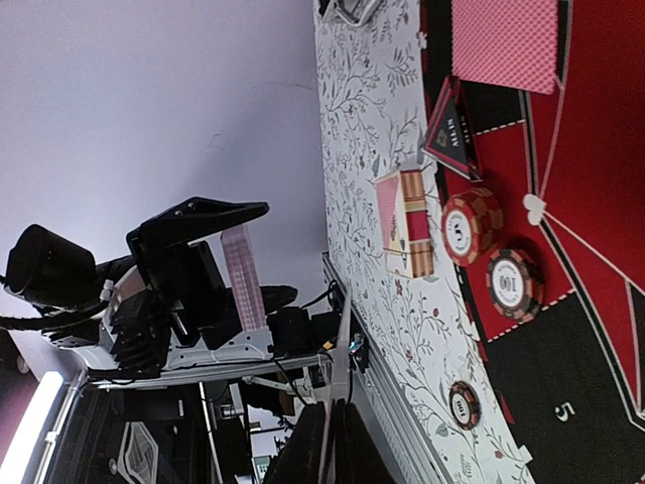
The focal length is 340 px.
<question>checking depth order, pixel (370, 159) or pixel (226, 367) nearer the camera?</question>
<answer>Pixel (370, 159)</answer>
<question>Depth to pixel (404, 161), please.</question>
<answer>~30.4 cm</answer>
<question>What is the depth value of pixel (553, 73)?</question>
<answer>~11.9 cm</answer>
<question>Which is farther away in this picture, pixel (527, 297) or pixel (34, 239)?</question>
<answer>Pixel (34, 239)</answer>
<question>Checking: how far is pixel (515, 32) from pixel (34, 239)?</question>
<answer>~33.7 cm</answer>
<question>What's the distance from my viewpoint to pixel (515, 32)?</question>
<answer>~13.4 cm</answer>
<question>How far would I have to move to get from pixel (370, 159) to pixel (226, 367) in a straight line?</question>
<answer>~68.9 cm</answer>
